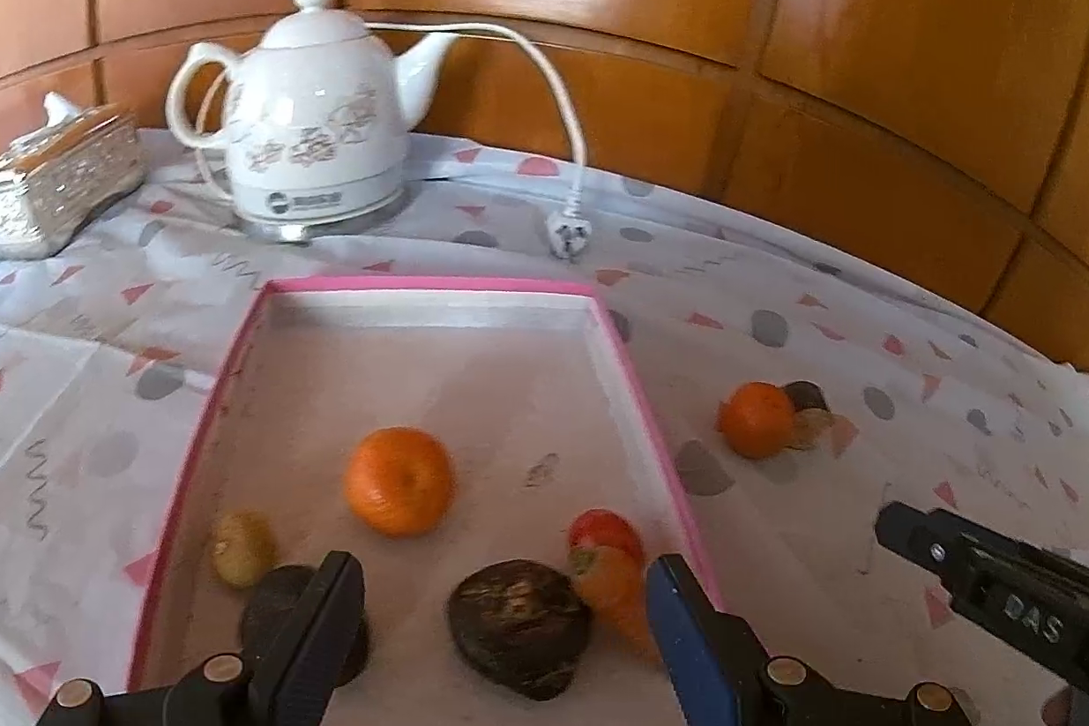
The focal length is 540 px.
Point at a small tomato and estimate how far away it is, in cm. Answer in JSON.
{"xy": [602, 535], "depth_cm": 18.5}
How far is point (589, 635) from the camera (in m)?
0.166
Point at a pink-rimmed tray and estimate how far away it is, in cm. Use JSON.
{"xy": [302, 419], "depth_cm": 24.0}
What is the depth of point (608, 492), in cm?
23.1
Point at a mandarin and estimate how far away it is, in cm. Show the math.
Location: (399, 482)
Opposite edges: (350, 457), (450, 506)
Size in the image = √((450 - 350)² + (506 - 457)²) = 111 px
Physical size ≈ 4.0 cm
Depth = focal length × physical size / size in the image = 540 × 4.0 / 111 = 19.5 cm
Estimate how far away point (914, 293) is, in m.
0.439
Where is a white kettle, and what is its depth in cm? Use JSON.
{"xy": [318, 138], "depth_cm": 32.0}
